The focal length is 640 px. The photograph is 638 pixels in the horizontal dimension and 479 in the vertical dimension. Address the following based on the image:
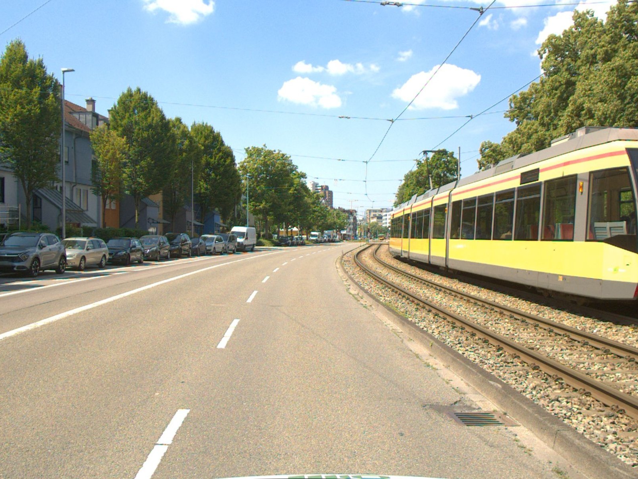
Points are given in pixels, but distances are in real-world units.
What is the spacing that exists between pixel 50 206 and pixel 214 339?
34027 millimetres

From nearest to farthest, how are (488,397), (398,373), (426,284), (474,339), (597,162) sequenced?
(488,397), (398,373), (474,339), (597,162), (426,284)

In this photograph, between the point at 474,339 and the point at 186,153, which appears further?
the point at 186,153

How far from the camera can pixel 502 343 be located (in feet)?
30.5

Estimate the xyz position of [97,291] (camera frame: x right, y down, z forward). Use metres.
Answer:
(-5.96, 1.33, 17.20)

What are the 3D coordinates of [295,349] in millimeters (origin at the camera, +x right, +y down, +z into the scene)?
(-325, 1438, 8895)

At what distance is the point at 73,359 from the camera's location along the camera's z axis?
770cm

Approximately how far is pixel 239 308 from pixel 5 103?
25678mm

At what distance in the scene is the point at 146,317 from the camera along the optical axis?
11.6 m

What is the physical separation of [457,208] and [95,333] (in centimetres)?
1542

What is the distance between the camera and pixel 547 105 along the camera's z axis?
51871 mm

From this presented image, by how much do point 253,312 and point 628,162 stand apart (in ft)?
23.9

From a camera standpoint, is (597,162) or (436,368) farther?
(597,162)

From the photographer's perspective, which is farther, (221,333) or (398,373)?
(221,333)

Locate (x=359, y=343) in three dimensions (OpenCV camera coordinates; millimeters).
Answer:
(598, 1450, 9492)

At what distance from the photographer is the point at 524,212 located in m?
15.6

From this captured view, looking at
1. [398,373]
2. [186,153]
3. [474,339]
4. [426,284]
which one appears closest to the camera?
[398,373]

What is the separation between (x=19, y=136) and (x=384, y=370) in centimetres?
3102

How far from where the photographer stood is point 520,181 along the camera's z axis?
15902 mm

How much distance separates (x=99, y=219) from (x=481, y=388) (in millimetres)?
48438

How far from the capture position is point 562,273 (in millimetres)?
13227

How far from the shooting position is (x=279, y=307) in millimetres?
13696

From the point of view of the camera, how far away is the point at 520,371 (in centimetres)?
750
